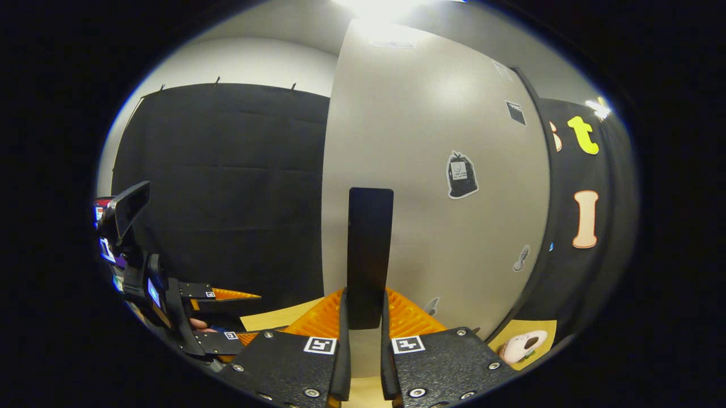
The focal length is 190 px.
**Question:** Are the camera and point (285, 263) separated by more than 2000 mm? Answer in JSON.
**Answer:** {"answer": false}

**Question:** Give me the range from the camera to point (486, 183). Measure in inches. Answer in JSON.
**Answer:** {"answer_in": 7.8}

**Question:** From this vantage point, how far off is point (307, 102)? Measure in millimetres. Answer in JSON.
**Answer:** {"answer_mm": 902}

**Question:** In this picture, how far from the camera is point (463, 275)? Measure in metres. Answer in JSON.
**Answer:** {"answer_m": 0.216}

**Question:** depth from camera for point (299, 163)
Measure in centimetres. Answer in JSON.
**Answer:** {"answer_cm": 92.8}

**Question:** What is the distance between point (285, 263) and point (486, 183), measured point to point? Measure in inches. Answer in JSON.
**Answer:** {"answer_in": 39.5}

